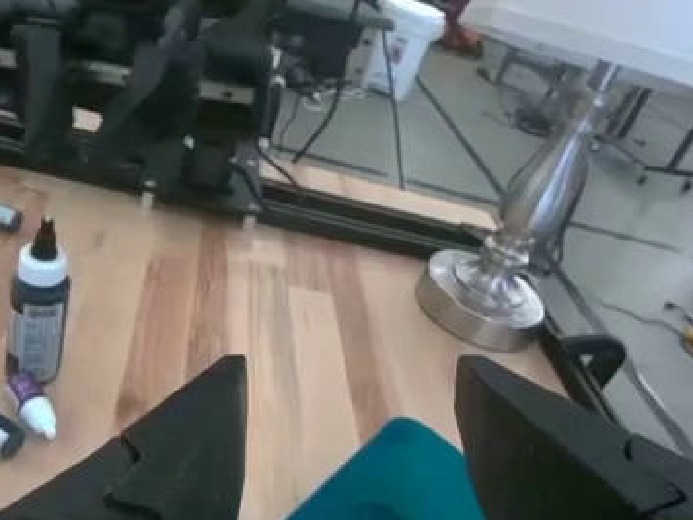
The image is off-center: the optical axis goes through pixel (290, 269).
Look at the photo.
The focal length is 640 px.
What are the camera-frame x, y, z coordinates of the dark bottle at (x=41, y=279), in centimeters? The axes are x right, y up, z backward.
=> (-14.6, -0.6, -37.2)
